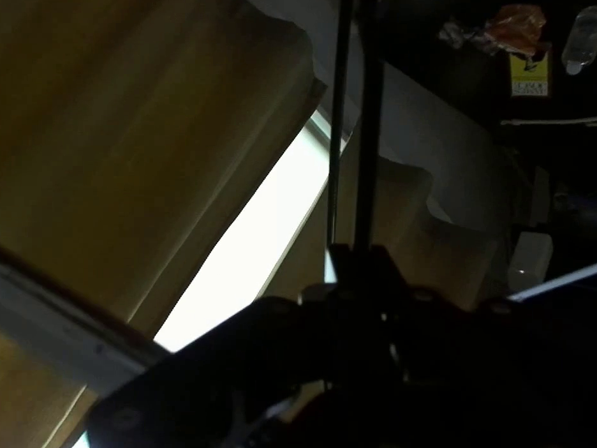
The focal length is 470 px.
Need depth of the bottle at (585,41) from the camera. Use centimetres. Round it. Answer in JSON.
=> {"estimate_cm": 110}
Need depth of the white box at (530,257) from the camera. Use centimetres. Round it. Answer in JSON.
=> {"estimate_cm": 170}
Need depth of pixel (212,332) from the camera. Use centimetres. Round it. Answer in JSON.
=> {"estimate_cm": 11}
Need depth of pixel (111,78) from the camera. Use centimetres. Round it. Answer in JSON.
=> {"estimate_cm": 96}
Need depth of pixel (154,141) from the camera. Use centimetres. Round it. Answer in JSON.
=> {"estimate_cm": 104}
Need depth of pixel (136,132) from the camera. Use centimetres. Round it. Answer in JSON.
=> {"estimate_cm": 101}
